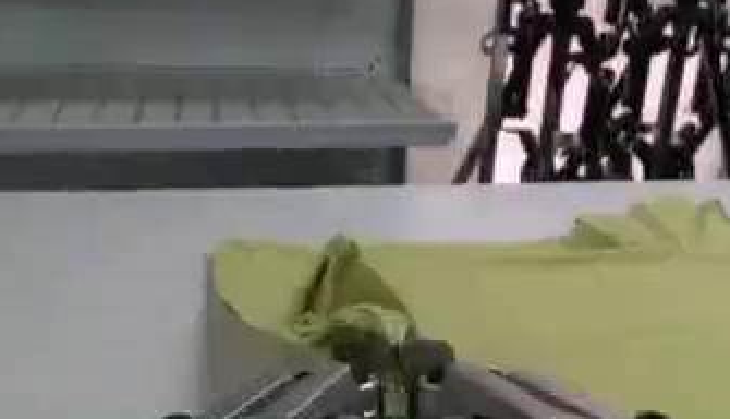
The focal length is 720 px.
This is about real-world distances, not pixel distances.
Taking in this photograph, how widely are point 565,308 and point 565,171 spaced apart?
2.816 ft

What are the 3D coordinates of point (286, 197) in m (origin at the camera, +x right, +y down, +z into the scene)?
(-0.066, -0.011, 0.605)

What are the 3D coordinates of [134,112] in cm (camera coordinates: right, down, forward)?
(-35.2, -14.8, 108.1)

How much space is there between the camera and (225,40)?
1357 millimetres

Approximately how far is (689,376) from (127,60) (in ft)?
3.88

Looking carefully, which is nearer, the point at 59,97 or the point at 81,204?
the point at 81,204

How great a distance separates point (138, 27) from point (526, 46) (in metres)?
0.73

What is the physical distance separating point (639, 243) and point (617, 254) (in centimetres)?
3.5

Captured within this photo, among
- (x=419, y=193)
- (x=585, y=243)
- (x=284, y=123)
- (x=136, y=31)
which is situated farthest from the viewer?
(x=136, y=31)

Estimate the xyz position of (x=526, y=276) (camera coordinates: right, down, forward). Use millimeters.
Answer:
(109, 45, 495)

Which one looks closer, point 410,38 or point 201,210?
point 201,210

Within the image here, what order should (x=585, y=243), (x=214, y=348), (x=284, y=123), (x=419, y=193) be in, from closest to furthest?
(x=214, y=348)
(x=585, y=243)
(x=419, y=193)
(x=284, y=123)

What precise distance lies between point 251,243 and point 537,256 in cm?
20.3

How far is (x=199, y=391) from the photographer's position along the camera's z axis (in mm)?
352

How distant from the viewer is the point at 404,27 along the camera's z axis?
1.41 meters

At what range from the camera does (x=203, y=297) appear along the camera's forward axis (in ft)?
1.44

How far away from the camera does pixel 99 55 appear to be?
1.31 meters

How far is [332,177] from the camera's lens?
1.46m

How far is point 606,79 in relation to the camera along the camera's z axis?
118.0 cm

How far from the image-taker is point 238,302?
1.410 ft

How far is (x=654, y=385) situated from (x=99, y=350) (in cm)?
29.2

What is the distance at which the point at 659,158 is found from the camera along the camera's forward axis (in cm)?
136.9

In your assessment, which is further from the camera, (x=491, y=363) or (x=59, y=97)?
(x=59, y=97)
